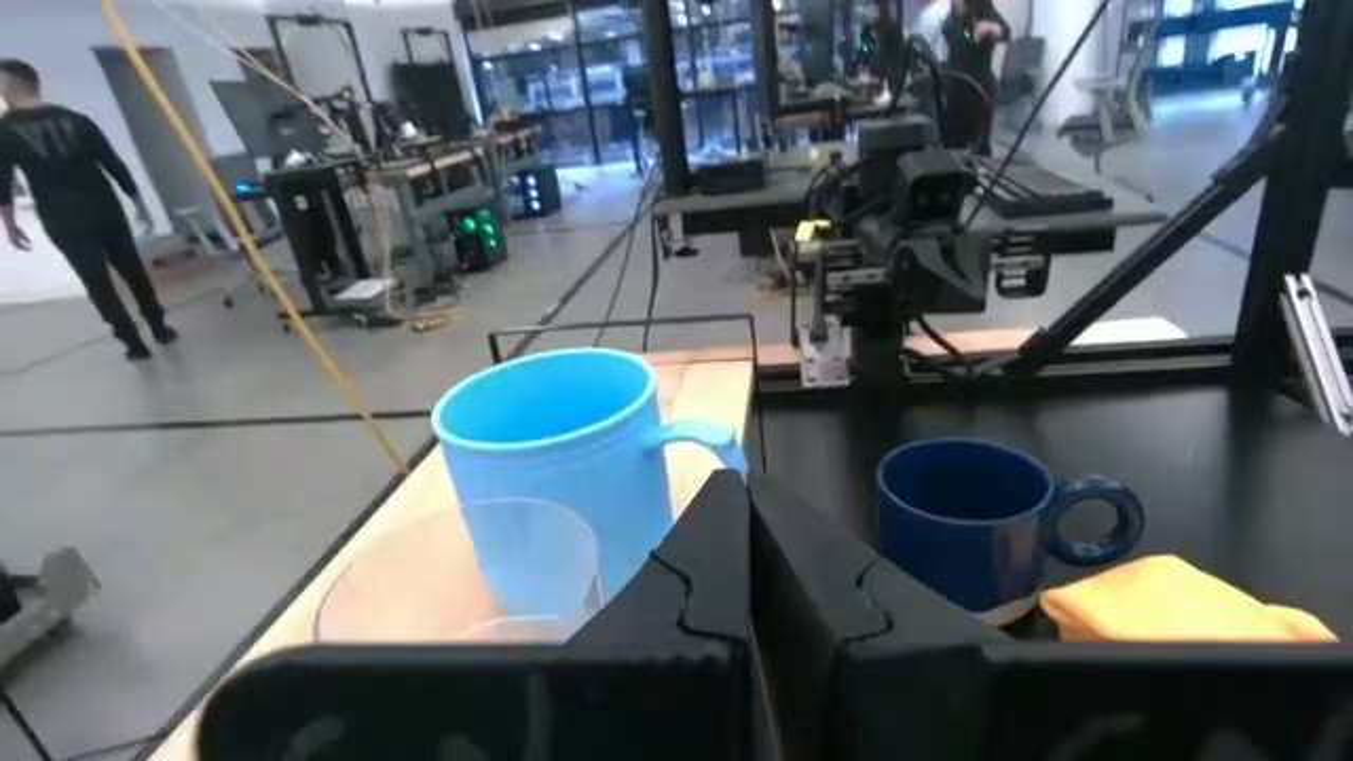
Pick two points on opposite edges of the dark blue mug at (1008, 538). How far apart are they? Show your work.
Actual size ≈ 15.2 cm
Endpoints: (878, 496), (1095, 566)
Size in pixels = √((1095 − 878)² + (566 − 496)²) = 228 px
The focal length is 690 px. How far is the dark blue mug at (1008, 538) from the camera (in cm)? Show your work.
Distance = focal length × actual size / size in pixels = 690 × 15.2 / 228 = 46.0 cm
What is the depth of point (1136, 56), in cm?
452.6
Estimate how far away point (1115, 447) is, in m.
0.583
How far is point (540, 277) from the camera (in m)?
4.835
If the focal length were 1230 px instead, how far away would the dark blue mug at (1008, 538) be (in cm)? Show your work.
Distance = focal length × actual size / size in pixels = 1230 × 15.2 / 228 = 82.0 cm
